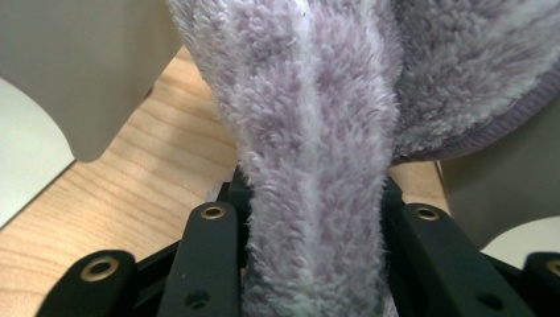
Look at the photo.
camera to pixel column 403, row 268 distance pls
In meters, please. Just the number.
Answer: 0.069
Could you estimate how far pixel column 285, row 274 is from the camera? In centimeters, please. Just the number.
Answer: 6.6
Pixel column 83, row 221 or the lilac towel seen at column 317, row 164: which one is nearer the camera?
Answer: lilac towel seen at column 317, row 164
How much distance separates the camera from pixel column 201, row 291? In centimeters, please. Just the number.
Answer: 5.0
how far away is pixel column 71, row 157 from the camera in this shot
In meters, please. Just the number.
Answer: 0.120
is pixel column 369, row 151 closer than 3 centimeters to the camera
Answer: nope
